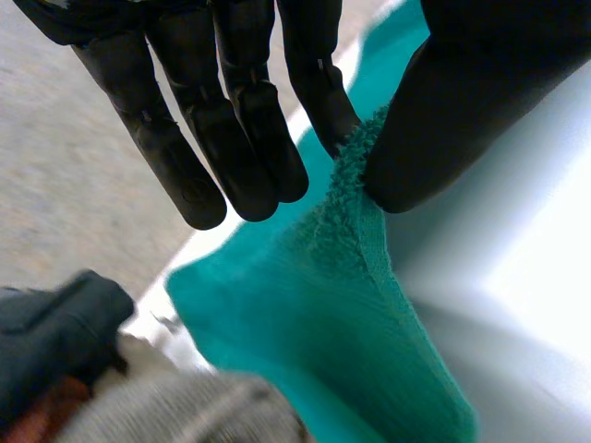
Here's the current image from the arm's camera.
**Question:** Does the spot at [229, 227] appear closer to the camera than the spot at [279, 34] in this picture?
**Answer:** Yep.

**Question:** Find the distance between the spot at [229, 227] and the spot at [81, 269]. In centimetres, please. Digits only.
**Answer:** 22.1

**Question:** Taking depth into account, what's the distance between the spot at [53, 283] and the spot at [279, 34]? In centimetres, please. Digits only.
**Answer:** 53.0

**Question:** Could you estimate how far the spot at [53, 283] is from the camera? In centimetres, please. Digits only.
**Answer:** 49.6

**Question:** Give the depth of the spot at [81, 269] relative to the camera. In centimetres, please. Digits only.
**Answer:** 51.3

